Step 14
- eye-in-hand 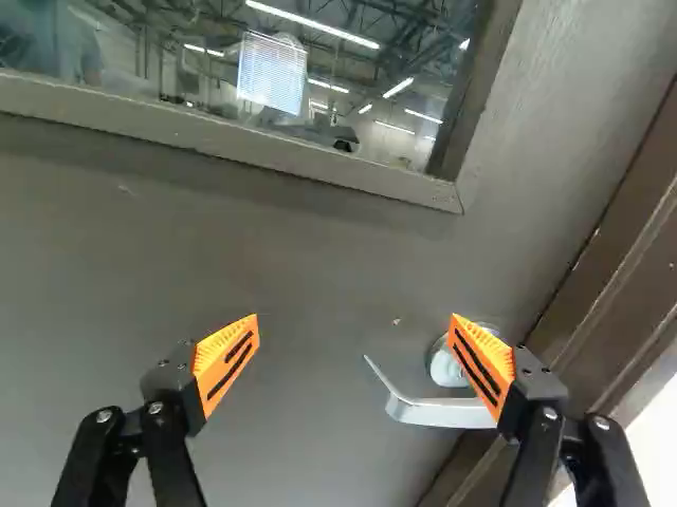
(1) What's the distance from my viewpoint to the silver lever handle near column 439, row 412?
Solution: 7.8 inches.
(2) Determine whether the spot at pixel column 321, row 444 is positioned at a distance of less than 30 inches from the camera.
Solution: Yes.
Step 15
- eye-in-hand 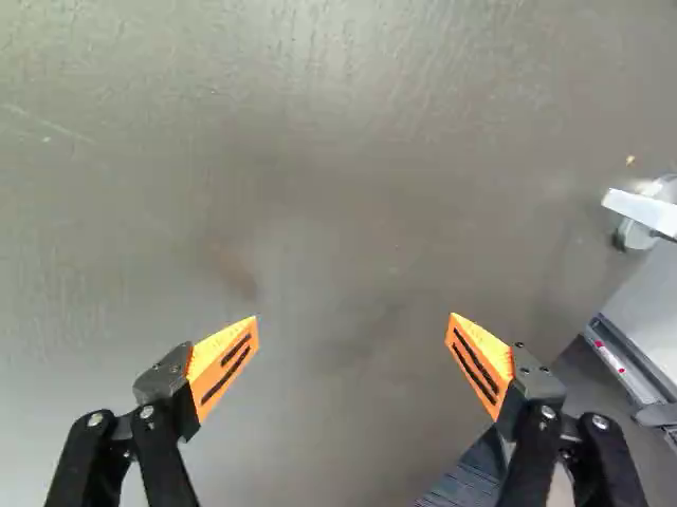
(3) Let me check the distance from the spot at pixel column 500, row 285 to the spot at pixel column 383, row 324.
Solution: 4.6 inches.
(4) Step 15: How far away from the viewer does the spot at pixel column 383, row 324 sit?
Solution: 8.3 inches.
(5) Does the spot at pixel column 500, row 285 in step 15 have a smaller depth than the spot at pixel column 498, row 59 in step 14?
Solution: No.
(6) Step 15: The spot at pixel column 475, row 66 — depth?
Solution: 5.2 inches.
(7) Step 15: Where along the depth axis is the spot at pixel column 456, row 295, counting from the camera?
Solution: 8.6 inches.
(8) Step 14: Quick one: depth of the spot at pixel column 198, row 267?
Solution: 7.7 inches.
